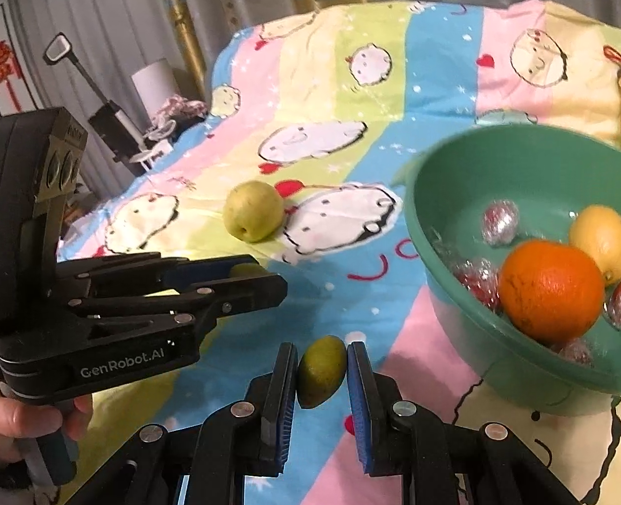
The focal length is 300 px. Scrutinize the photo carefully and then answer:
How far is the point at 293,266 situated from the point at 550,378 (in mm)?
197

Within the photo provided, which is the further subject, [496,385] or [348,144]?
[348,144]

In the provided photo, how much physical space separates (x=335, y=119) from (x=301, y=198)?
0.26 m

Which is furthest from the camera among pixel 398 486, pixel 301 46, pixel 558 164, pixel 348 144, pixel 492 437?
pixel 301 46

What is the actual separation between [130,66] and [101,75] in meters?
0.28

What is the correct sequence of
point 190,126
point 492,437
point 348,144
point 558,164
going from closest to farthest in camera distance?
1. point 492,437
2. point 558,164
3. point 348,144
4. point 190,126

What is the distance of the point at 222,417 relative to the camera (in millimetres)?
72

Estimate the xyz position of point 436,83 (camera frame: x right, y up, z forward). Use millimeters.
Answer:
(195, 270, 397)

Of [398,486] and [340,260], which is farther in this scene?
[340,260]

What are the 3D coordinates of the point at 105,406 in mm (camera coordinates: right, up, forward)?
(-165, -118, 178)

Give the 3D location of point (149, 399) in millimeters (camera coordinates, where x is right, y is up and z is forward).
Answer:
(-118, -104, 180)

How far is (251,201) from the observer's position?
259 millimetres

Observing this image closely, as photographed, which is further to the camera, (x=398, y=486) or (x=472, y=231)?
(x=472, y=231)

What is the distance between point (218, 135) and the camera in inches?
22.28

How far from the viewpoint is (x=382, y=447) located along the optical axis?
2.58 inches

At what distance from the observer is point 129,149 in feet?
3.90

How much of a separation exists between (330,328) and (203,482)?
146mm

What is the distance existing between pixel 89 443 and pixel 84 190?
97.74 inches

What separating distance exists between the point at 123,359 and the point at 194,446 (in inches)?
1.66

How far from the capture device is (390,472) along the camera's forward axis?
62mm

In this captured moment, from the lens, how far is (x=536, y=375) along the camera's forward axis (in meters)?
0.08

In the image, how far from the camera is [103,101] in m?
1.06

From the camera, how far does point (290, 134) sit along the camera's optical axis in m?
0.47
